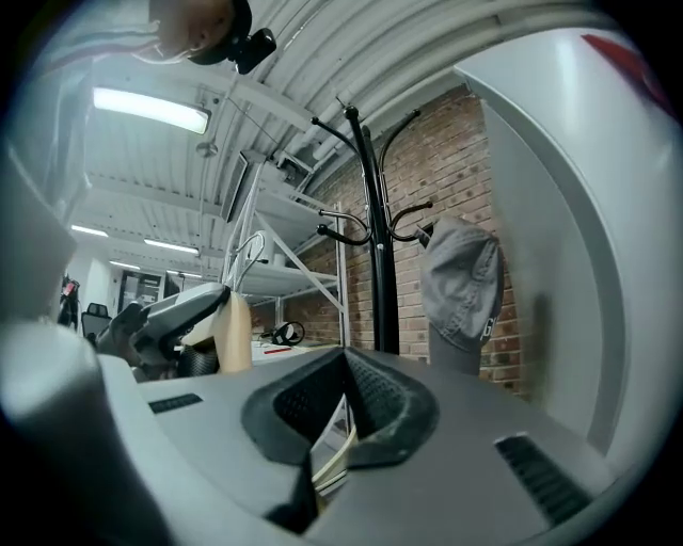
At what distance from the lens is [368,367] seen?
8.2 cm

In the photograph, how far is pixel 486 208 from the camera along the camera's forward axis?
542mm

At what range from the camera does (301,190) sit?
5.170 feet

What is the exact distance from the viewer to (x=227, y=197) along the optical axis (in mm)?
1678

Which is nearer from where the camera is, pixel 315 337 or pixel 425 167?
pixel 425 167

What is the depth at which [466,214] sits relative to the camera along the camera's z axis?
606 mm

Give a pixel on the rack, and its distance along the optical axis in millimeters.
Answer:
(379,278), 326 millimeters

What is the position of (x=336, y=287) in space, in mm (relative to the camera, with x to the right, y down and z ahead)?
(-41, 99, 1014)

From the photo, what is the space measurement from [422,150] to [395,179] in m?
0.244

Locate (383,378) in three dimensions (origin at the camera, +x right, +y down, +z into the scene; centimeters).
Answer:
(2.0, 5.2, 7.0)

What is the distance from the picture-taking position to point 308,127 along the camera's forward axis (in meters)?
1.094

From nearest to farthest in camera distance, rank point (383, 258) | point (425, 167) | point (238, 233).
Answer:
point (383, 258), point (425, 167), point (238, 233)

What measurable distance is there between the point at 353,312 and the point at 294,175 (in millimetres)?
1474

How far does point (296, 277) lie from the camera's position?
3.011 ft

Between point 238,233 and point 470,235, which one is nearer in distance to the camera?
point 470,235

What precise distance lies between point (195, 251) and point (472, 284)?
14.745ft

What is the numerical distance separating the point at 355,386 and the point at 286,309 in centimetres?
172.8

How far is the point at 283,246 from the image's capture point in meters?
0.773
